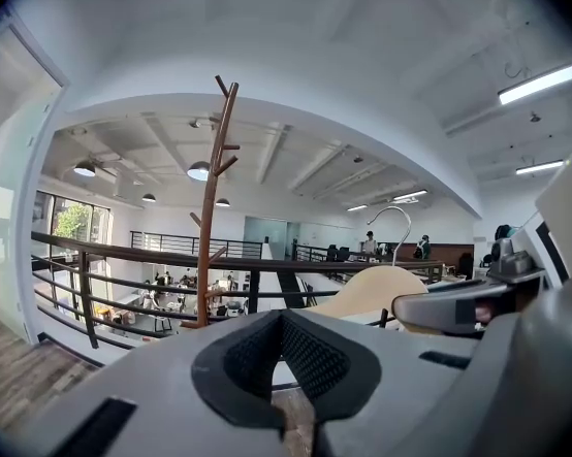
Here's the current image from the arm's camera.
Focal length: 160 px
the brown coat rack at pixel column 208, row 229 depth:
45cm
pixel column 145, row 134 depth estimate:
274cm
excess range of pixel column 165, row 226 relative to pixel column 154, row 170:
84cm
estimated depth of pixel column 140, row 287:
78cm
